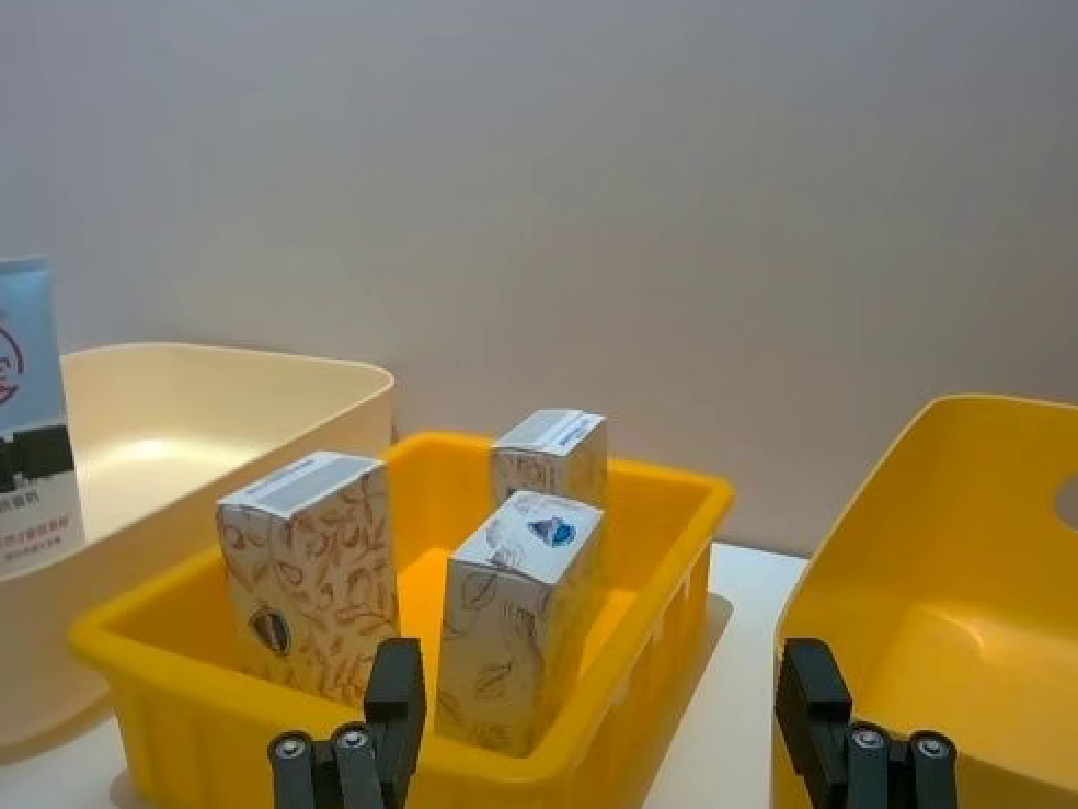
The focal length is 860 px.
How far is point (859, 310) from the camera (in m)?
0.45
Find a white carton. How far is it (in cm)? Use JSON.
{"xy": [307, 533], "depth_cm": 30.8}
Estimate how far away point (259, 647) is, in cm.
32.6
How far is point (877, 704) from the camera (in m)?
0.38
